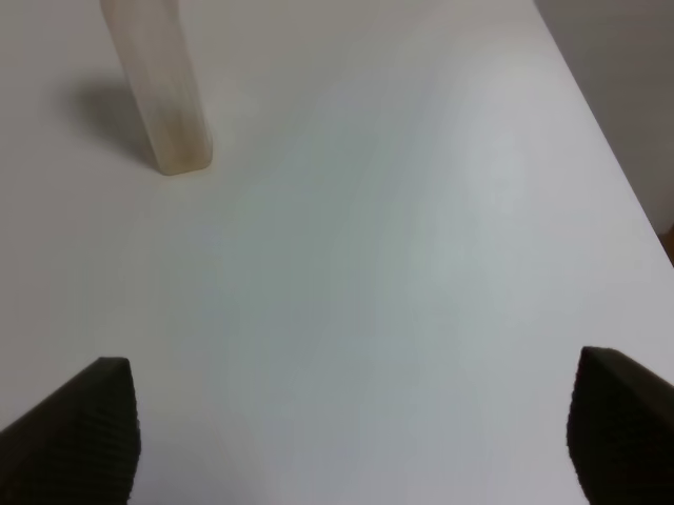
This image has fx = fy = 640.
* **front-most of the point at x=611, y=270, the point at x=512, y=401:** point at x=512, y=401
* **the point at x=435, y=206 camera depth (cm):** 42
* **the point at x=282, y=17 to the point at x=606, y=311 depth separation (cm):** 17
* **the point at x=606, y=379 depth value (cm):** 10
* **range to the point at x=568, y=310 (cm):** 37
